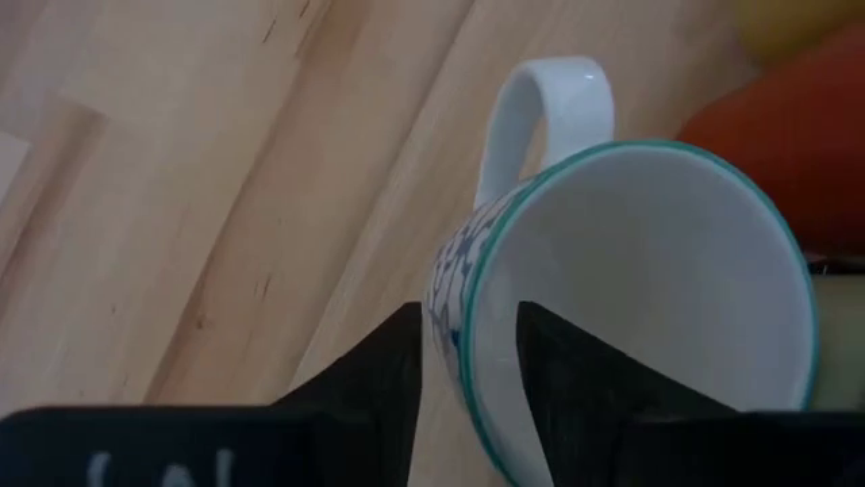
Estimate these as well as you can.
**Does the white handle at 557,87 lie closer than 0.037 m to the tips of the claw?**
nope

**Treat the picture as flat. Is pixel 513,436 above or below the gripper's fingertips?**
below

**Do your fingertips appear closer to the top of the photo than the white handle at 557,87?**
nope

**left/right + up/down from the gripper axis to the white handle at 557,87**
right by 0.019 m, up by 0.056 m

